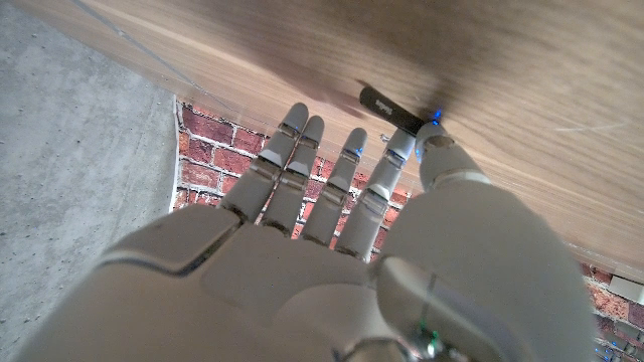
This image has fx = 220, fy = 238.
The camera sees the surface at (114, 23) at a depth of 18.9 centimeters.
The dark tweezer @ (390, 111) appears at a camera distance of 12.5 centimeters.
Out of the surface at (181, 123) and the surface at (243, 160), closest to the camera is the surface at (181, 123).
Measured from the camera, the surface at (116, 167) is 48.6 centimeters away.
